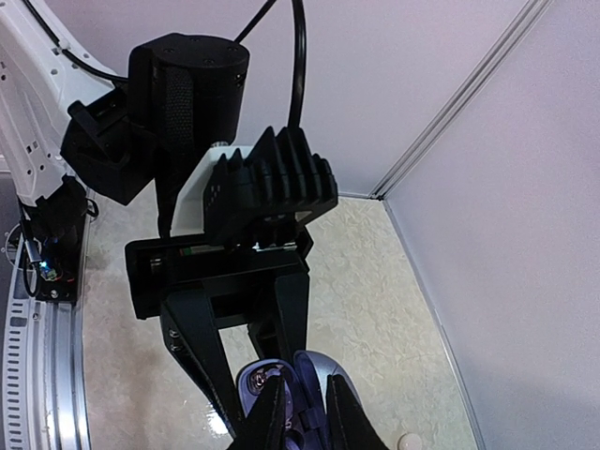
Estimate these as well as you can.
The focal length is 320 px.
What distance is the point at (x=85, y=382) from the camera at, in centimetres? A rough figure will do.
It's roughly 33 centimetres from the lens.
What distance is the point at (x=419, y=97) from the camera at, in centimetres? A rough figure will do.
It's roughly 66 centimetres from the lens.
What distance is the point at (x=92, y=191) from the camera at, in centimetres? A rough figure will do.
It's roughly 51 centimetres from the lens.
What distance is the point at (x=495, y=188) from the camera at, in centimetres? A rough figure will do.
It's roughly 60 centimetres from the lens.
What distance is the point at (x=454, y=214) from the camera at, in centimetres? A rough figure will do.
It's roughly 70 centimetres from the lens.
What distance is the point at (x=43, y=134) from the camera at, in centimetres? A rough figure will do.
It's roughly 28 centimetres from the lens.
